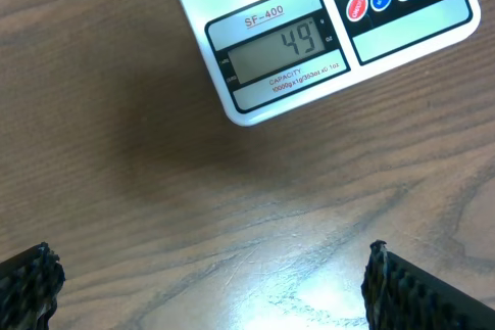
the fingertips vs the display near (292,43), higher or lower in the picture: lower
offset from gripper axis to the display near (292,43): right by 4.5 centimetres, up by 4.6 centimetres
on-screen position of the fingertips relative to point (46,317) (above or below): above
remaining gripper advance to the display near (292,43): 12.2 centimetres
